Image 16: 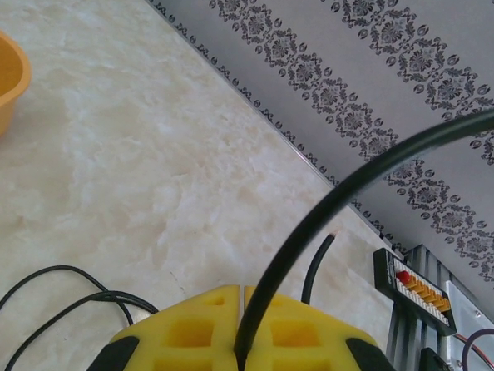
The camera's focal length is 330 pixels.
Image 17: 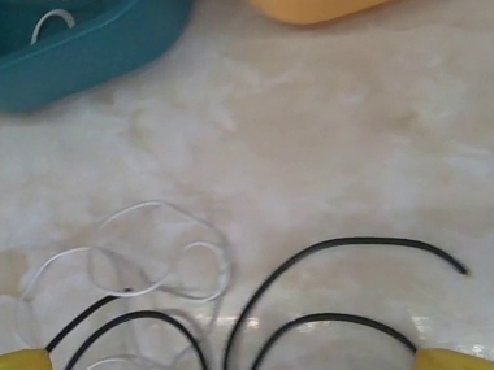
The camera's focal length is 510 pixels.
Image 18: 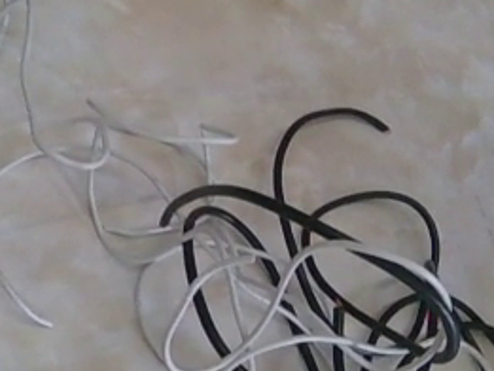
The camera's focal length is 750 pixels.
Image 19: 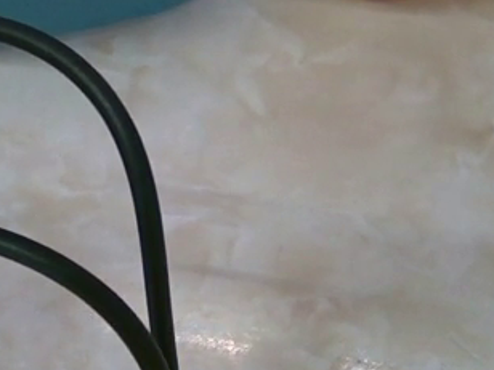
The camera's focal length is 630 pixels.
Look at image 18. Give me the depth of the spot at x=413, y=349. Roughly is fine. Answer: 10 in.
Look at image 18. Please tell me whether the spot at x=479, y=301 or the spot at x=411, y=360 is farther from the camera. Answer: The spot at x=479, y=301.
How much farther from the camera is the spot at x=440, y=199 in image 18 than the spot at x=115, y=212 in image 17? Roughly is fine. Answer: 3 in.
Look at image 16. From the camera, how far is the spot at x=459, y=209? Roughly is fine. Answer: 22 in.
